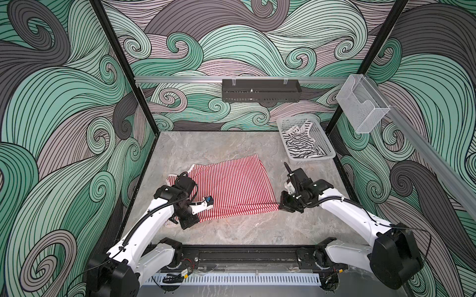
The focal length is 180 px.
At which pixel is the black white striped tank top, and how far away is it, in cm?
(300, 143), 113.3 cm
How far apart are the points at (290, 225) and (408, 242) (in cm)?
47.8
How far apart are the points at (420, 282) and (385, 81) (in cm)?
80.1
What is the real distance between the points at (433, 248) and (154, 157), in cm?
129.0
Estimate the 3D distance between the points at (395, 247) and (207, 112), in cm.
103.3
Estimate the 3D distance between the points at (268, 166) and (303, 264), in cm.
49.5
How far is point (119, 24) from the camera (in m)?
0.78
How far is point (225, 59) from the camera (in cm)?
89.9
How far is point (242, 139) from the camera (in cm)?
119.7
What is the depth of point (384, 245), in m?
0.40
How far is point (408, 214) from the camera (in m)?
0.71
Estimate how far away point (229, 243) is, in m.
0.80
